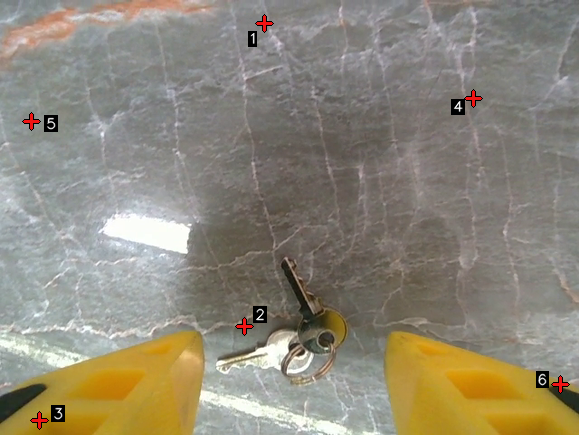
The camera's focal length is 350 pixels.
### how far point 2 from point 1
Approximately 0.080 m.

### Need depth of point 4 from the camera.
Approximately 0.081 m.

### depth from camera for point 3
Approximately 0.056 m.

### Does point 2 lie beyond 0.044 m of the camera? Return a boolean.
True

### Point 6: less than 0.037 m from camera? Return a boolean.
False

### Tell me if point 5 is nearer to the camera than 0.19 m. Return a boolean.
True

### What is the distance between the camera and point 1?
Approximately 0.081 m.

